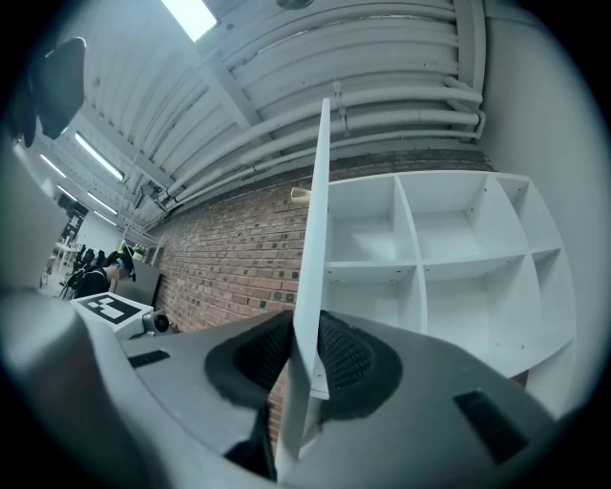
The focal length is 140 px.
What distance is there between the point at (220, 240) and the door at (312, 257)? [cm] Roughly 124.8cm.
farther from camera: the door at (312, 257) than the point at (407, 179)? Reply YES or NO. NO.
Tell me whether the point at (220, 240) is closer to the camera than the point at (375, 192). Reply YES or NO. NO.
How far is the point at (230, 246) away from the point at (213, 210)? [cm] Best guess: 70.8cm.
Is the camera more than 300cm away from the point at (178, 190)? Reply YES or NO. NO.
